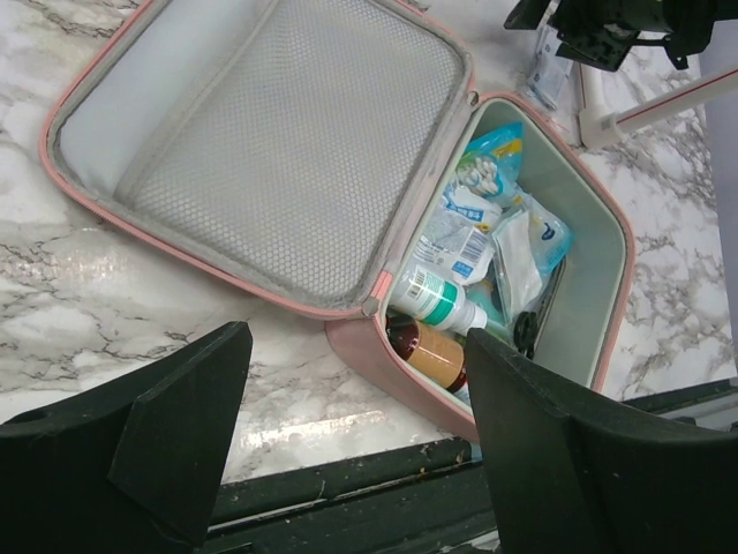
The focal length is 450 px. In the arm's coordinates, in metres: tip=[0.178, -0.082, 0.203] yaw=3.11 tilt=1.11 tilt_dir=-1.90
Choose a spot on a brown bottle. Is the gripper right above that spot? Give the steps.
Brown bottle: pixel (429, 351)
Spot straight below the gripper: (220, 347)
Error right in the picture ≈ 0.142 m
Error up in the picture ≈ -0.004 m
Picture right, in the arm's axes = (cos(yaw), sin(yaw)) = (cos(3.11), sin(3.11)) = (-1.000, 0.032)
Picture up, in the arm's axes = (-sin(yaw), cos(yaw)) = (-0.032, -1.000)
Move = error right × picture right + error up × picture up = 0.142 × (-1.000, 0.032) + (-0.004) × (-0.032, -1.000) = (-0.142, 0.009) m
Target = tip + move = (0.178, -0.082) + (-0.142, 0.009) = (0.036, -0.073) m
Length of the move = √((-0.142)² + 0.009²) = 0.142 m
Lined up (within 0.02 m)? 0.142 ≥ 0.02, so no
